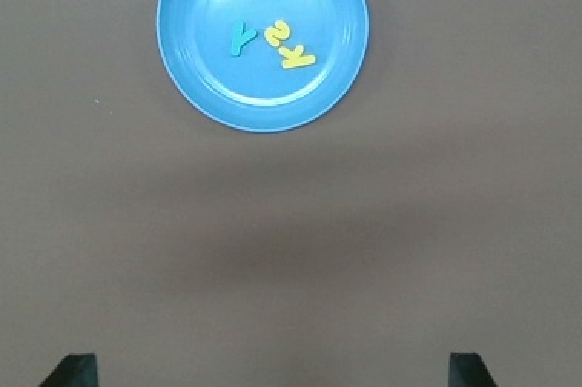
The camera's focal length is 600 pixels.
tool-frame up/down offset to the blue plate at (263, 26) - up by 13.6 centimetres
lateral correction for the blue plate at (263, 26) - left
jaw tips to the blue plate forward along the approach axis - 42.1 centimetres
